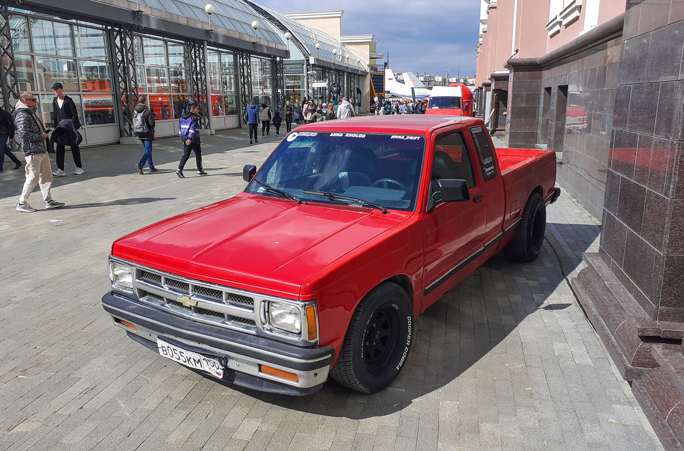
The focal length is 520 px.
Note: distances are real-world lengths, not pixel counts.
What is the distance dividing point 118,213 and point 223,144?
41.8 feet

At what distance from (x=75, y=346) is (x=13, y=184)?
9.33m

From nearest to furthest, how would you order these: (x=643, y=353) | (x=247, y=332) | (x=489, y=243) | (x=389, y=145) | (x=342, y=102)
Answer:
(x=247, y=332), (x=643, y=353), (x=389, y=145), (x=489, y=243), (x=342, y=102)

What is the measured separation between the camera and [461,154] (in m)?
4.54

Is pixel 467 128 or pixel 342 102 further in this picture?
pixel 342 102

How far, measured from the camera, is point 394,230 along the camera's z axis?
343 centimetres

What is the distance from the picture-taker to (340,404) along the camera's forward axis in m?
3.40

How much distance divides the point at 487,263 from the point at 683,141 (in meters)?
3.08

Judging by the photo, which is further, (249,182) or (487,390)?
(249,182)

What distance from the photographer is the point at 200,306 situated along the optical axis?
10.1ft

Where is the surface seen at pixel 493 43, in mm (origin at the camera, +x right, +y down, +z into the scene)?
(8913, -10743, 30500)

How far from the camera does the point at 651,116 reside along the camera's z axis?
372 cm

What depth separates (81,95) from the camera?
18.6 meters

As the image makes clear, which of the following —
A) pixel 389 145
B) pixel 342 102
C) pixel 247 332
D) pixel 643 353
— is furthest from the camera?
pixel 342 102

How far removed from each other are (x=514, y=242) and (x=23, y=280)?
5.48m

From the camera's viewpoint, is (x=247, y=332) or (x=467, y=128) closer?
(x=247, y=332)

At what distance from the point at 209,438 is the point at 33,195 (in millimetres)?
9392

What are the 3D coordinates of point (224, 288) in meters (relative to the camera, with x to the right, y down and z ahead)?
(-0.67, 0.36, 2.95)

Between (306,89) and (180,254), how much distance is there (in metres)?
35.6

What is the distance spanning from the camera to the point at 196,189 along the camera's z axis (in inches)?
438

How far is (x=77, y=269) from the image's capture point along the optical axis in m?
6.04

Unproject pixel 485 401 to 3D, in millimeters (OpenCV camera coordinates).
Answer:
(946, 1153, 3402)

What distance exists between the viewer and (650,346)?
3.48 m
